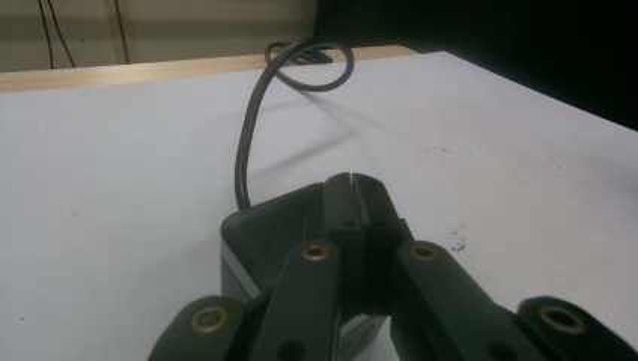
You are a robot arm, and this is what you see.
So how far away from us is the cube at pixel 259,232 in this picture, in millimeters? The depth of the cube at pixel 259,232 is 122 millimeters.
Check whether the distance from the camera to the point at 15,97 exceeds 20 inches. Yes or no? no
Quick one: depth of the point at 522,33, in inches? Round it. Seen from the camera, the point at 522,33 lies at a depth of 28 inches.
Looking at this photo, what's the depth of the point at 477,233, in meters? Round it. In camera coordinates, the point at 477,233 has a depth of 0.23 meters.
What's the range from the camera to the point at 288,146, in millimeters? The range from the camera to the point at 288,146 is 277 millimeters.
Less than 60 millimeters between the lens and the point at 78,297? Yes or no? no
